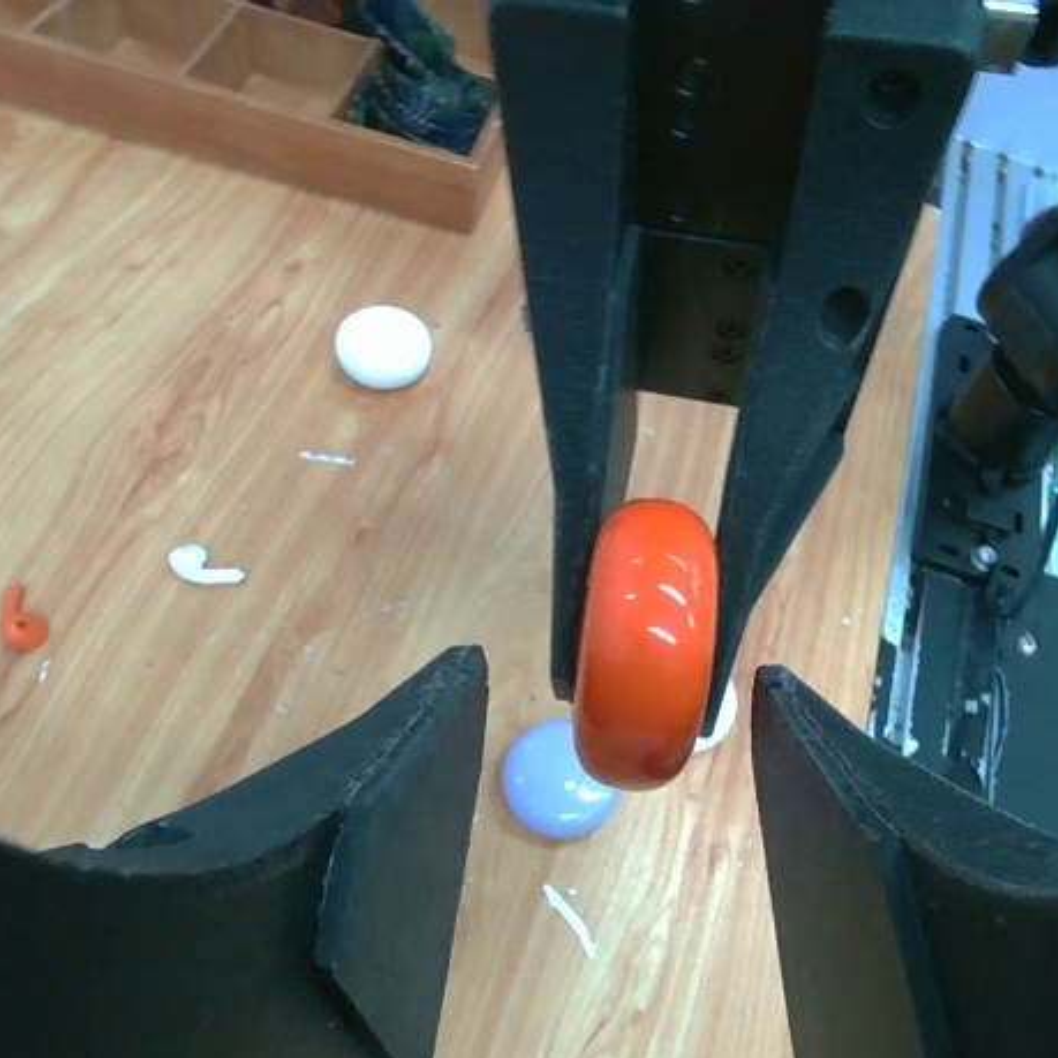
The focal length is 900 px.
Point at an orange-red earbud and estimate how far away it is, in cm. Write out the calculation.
Position in the image: (644, 658)
Opposite edges: (633, 789), (660, 500)
Apparent size = sqrt((660 - 633)^2 + (789 - 500)^2) = 290 px
True size ≈ 4.6 cm
Distance from the camera = focal length * true size / apparent size = 900 * 4.6 / 290 = 14.3 cm
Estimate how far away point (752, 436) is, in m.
0.154
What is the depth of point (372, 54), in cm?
51.7
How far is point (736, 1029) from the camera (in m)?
0.356
